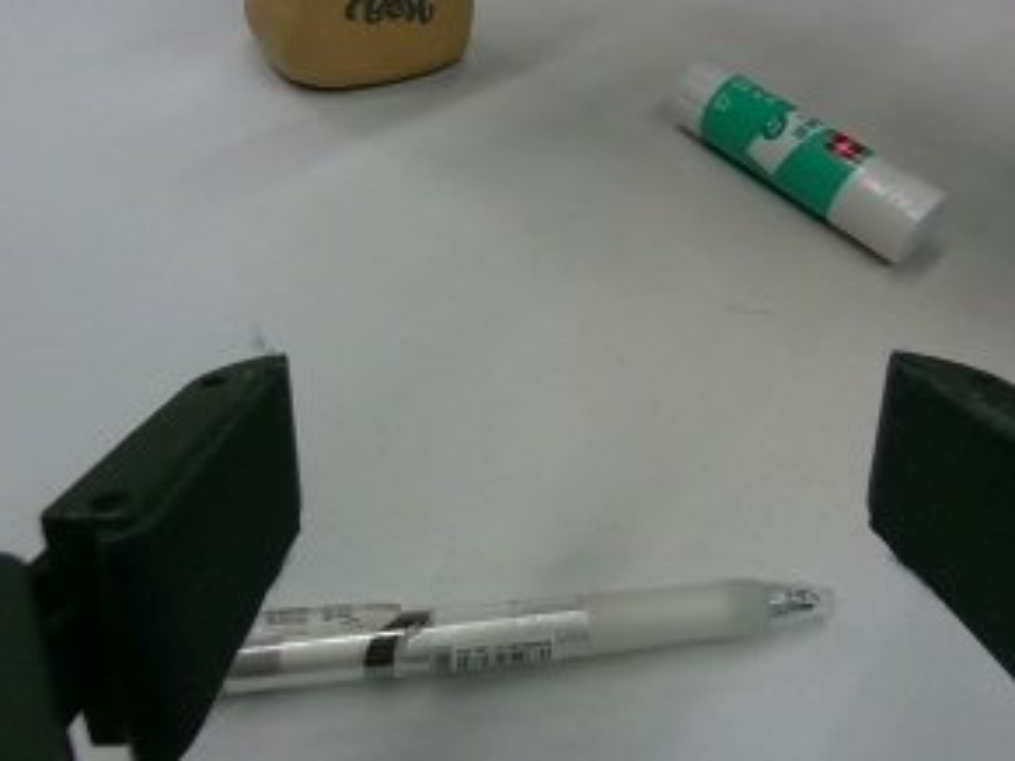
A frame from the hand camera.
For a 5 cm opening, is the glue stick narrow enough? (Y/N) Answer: Y.
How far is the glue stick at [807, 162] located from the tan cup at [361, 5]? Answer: Approx. 15.7 cm.
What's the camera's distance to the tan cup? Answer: Approx. 25.5 cm.
